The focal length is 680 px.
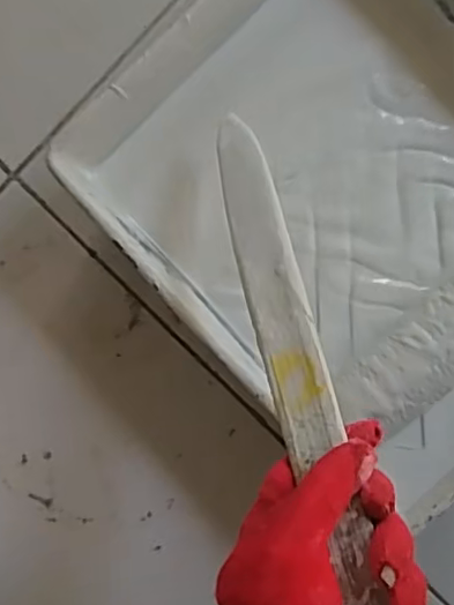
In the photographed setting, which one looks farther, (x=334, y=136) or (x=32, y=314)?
(x=32, y=314)

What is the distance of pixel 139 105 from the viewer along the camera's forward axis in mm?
497

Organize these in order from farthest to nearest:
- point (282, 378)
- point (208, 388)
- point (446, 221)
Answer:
point (208, 388)
point (446, 221)
point (282, 378)

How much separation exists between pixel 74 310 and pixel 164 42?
7.78 inches

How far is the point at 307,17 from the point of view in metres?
0.498

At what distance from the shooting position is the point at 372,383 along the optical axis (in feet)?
1.325

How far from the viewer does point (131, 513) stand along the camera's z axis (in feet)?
1.683

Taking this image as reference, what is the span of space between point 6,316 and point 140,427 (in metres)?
0.134

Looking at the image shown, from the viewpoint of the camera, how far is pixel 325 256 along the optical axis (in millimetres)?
480

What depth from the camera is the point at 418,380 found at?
397 mm

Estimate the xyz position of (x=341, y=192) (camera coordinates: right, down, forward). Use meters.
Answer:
(0.081, -0.075, 0.485)

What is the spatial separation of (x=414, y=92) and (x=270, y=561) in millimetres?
352

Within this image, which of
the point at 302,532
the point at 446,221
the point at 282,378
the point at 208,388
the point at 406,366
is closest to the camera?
the point at 302,532

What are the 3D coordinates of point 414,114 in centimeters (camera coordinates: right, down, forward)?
(13.0, -12.7, 48.0)

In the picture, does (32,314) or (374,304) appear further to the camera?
(32,314)

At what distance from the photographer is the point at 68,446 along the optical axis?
1.748 ft

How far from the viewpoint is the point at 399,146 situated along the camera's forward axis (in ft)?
1.574

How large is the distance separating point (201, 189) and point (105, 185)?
0.064 meters

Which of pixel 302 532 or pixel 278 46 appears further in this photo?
pixel 278 46

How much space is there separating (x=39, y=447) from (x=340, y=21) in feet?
1.234

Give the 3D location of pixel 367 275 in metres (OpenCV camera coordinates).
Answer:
(0.098, -0.019, 0.471)

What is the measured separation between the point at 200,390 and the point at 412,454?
16.7 cm

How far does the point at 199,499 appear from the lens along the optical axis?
1.648 ft
